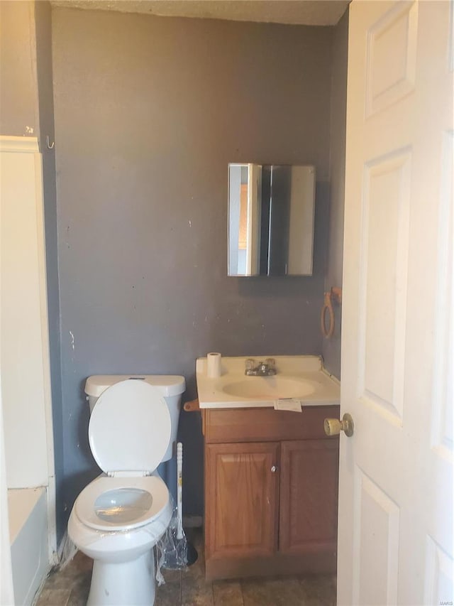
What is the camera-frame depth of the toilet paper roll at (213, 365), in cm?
218.0
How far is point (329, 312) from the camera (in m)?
2.100
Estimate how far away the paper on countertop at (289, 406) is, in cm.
182.5
